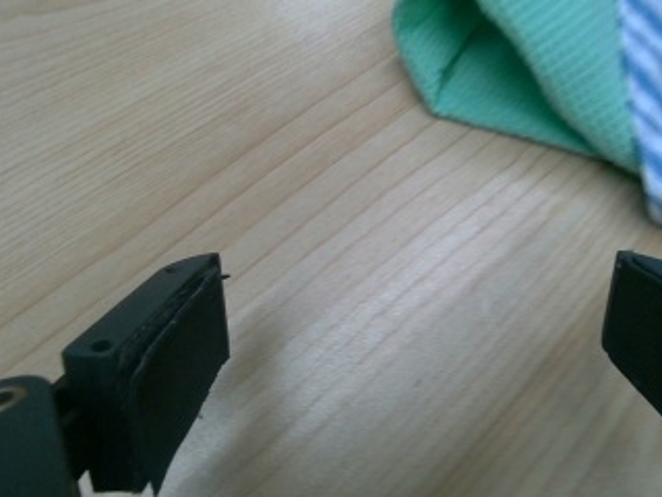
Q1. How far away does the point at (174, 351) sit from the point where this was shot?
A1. I'd estimate 0.074 m.

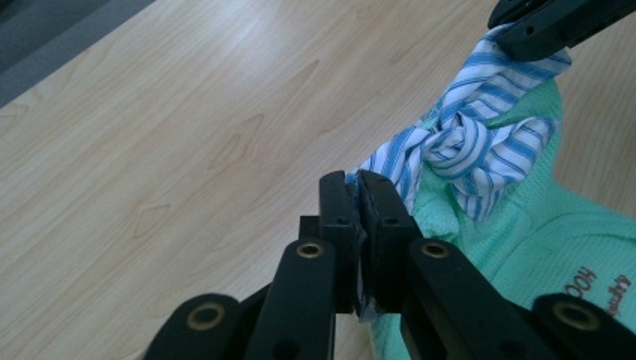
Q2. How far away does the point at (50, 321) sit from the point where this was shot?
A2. I'd estimate 0.203 m.

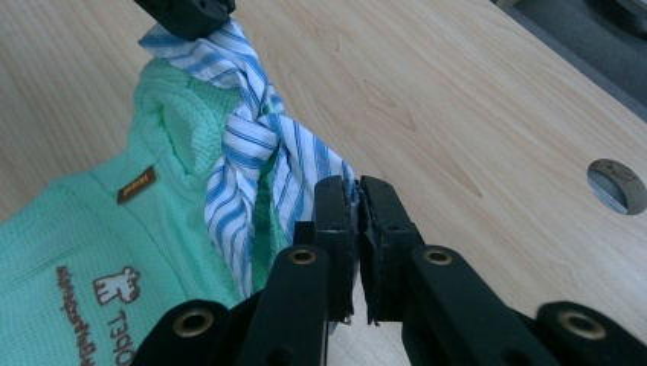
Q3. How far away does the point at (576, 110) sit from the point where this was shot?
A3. I'd estimate 0.292 m.

